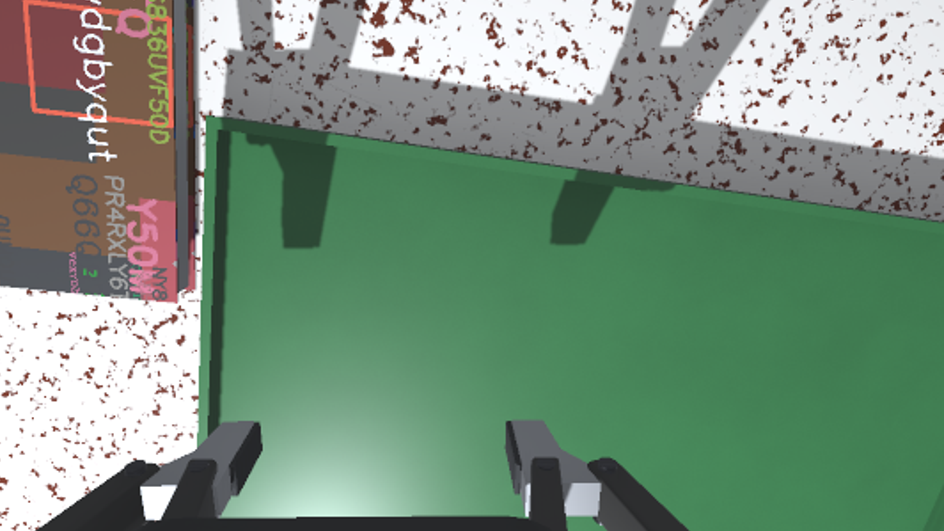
In image space, the end effector points at the surface at (x=224, y=36) after moving up.
The alignment correction needed for the tray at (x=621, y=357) in the tool frame is 81 mm right and 6 mm up.
The alignment correction needed for the surface at (x=490, y=205) in the tool frame is 33 mm right and 61 mm up.
